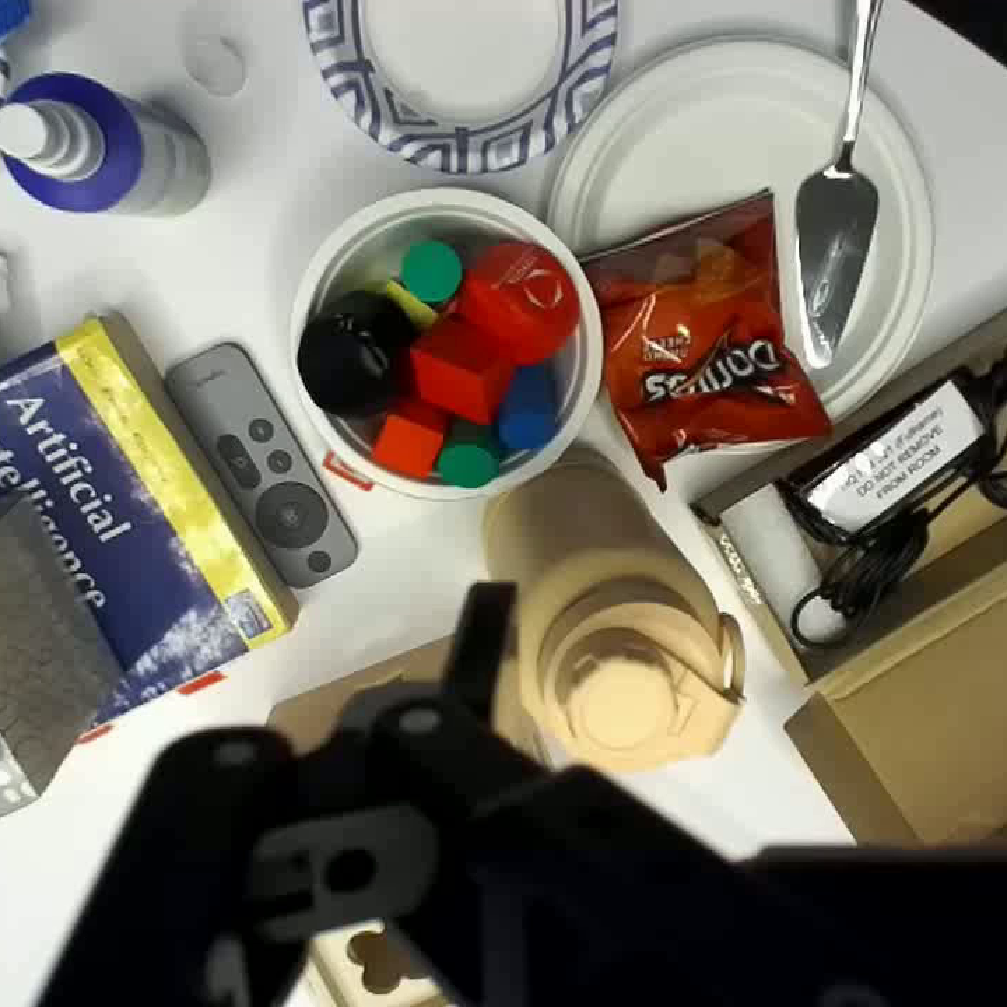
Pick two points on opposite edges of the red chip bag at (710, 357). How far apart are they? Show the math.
Physical size ≈ 12.0 cm
Edges: (668, 229), (739, 444)
Size in the image = √((739 − 668)² + (444 − 229)²) = 226 px
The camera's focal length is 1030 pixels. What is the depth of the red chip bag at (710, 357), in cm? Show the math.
Distance from the camera = focal length × physical size / size in the image = 1030 × 12.0 / 226 = 54.7 cm
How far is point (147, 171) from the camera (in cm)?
44.0
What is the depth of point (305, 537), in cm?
57.5
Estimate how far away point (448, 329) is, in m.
0.50
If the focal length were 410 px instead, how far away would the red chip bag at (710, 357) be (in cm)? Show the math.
Distance from the camera = focal length × physical size / size in the image = 410 × 12.0 / 226 = 21.8 cm
